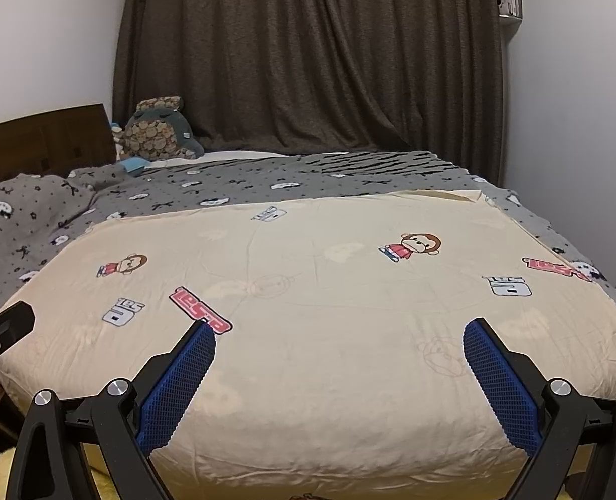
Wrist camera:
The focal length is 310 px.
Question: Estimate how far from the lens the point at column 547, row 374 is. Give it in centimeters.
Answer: 24.0 centimeters

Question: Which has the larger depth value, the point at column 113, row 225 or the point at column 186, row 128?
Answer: the point at column 186, row 128

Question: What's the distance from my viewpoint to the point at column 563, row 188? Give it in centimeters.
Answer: 117.7 centimeters

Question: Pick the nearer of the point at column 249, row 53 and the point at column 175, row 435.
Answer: the point at column 175, row 435

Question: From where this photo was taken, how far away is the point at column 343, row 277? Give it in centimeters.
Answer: 47.4 centimeters

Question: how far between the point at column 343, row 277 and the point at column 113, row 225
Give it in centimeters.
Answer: 70.9 centimeters

